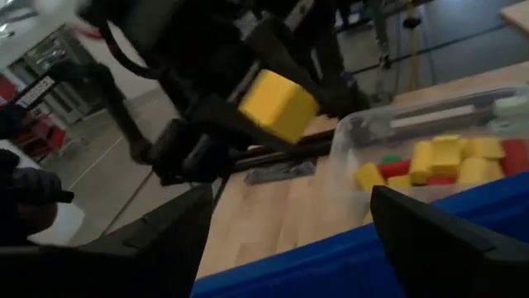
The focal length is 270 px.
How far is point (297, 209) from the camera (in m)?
0.575
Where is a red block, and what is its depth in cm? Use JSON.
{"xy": [395, 169], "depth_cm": 42.6}
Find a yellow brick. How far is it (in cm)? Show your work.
Location: (369, 178)
Opposite edges: (358, 183), (378, 172)
Size in the image = √((378 - 358)² + (183 - 172)²) = 23 px
Physical size ≈ 3.7 cm
Distance = focal length × physical size / size in the image = 270 × 3.7 / 23 = 43.4 cm
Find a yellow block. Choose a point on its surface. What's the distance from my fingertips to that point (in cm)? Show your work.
Where the fingertips would meet: at (292, 195), depth ≈ 10.9 cm
Yellow block: at (278, 104), depth ≈ 15.5 cm
Ahead = object depth - fingertip depth = 15.5 - 10.9 = 4.6 cm
Right of the fingertips ≈ -0.4 cm
Down from the fingertips ≈ -4.5 cm
Total distance = √(ahead² + right² + down²) = √(4.6² + (-0.4)² + (-4.5)²) = 6.4 cm
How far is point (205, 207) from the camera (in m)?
0.096
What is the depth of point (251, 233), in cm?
57.9
